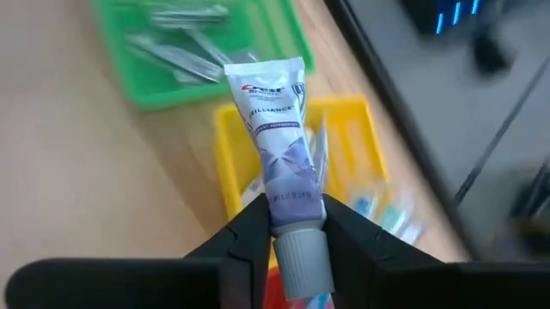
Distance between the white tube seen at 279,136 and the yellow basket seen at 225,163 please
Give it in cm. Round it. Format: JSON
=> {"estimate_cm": 10}
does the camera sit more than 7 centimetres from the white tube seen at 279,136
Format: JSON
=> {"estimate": true}
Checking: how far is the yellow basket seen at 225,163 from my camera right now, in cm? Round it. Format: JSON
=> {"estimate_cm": 19}
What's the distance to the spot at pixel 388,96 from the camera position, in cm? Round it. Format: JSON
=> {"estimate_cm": 36}
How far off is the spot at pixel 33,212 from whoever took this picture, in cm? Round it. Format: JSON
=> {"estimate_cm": 17}
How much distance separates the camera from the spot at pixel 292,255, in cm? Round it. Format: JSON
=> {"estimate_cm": 8}
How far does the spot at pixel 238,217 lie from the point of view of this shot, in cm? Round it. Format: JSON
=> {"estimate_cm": 8}
